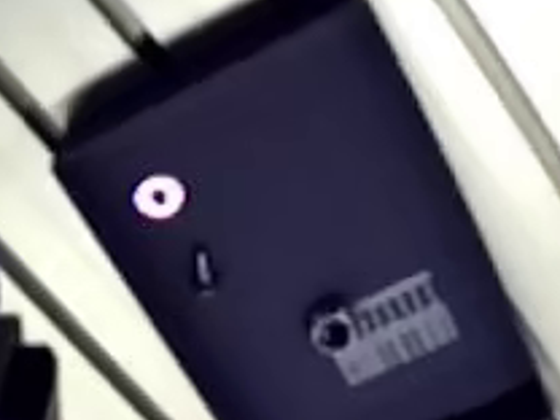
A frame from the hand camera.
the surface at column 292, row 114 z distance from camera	380 mm
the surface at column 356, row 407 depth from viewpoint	436 mm
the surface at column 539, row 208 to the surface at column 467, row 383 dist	83 mm
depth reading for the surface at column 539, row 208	409 mm
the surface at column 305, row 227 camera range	400 mm
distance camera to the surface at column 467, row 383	435 mm
